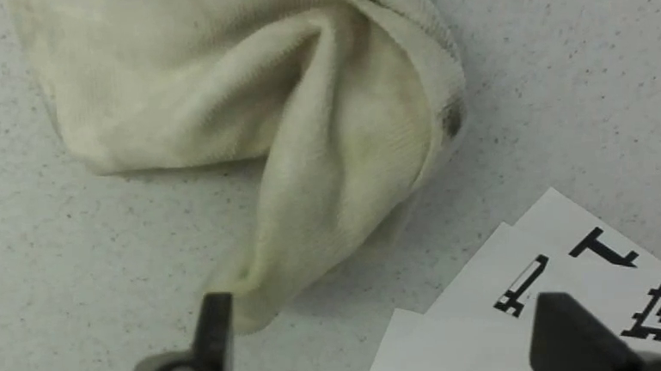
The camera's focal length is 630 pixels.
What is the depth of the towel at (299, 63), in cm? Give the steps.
Real span ≈ 17.0 cm
Endpoints: (73, 154), (435, 9)
Apparent span = √((435 - 73)² + (154 - 9)²) = 390 px
Depth = focal length × real span / apparent span = 630 × 17.0 / 390 = 27.5 cm
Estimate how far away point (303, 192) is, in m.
0.235
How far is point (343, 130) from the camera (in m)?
0.241
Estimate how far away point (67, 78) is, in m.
0.277
